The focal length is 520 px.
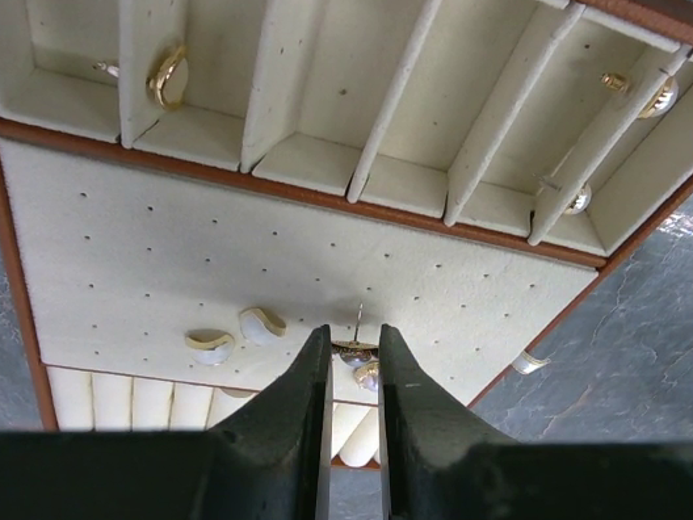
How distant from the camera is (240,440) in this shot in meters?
0.070

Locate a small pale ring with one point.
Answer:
(529, 363)

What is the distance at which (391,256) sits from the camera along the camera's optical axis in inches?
5.23

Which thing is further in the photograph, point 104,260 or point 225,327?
point 225,327

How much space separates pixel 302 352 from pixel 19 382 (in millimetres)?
165

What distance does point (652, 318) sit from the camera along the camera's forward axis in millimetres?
197

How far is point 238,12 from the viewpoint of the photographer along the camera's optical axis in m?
0.105

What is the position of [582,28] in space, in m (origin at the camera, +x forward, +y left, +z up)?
(0.109, -0.051, 0.050)

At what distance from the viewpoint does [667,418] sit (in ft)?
0.868

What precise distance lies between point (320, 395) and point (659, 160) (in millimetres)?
99

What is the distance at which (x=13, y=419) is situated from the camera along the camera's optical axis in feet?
0.794

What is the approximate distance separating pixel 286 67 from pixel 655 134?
91 mm

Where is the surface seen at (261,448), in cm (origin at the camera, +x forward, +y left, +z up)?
(6.6, 1.1, -2.4)

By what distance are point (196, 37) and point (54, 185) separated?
0.045 metres

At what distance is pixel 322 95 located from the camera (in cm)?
12.0

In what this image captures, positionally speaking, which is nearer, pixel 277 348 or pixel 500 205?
pixel 500 205

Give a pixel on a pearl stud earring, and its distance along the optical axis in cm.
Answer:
[356, 356], 15.7 cm

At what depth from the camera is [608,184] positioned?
0.139 meters
